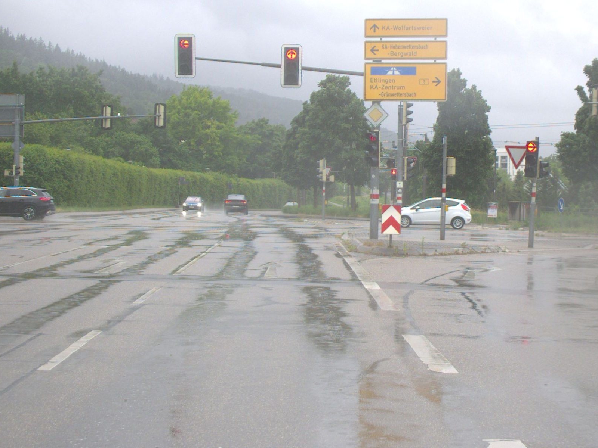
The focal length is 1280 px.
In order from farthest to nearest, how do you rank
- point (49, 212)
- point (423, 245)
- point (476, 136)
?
point (476, 136) > point (49, 212) > point (423, 245)

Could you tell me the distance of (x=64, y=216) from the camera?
6194cm

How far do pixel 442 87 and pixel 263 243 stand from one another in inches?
291

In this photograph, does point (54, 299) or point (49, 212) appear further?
point (49, 212)

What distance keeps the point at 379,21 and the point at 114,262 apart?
17.5 m

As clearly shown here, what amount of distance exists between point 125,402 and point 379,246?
23.9 meters

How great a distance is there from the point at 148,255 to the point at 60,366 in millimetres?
17567

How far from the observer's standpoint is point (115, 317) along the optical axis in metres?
15.4

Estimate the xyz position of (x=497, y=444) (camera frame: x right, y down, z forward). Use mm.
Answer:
(1261, 1396, 8136)

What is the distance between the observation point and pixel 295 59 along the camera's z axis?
3993cm

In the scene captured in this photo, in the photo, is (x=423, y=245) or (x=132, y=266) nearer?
(x=132, y=266)

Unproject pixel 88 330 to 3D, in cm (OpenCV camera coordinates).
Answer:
(-227, 114, 1384)

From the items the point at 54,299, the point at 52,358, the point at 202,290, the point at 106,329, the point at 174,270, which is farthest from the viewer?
the point at 174,270

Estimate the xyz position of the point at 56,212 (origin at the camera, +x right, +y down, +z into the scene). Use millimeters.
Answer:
(-11658, -531, 61763)

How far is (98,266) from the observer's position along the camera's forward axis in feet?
78.8

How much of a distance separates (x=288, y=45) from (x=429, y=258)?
1158cm

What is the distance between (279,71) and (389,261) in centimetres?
1323

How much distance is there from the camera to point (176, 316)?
50.9 feet

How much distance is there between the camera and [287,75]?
40.0 meters

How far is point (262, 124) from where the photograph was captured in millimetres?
40115

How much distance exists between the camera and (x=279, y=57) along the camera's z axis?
40.1 metres

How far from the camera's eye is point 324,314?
33004 millimetres

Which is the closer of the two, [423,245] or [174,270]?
[174,270]
